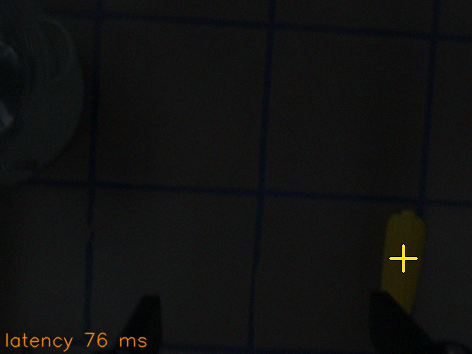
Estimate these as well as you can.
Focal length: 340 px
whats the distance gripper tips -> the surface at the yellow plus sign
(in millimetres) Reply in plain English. Right now, the surface at the yellow plus sign is 378 millimeters from the gripper tips.
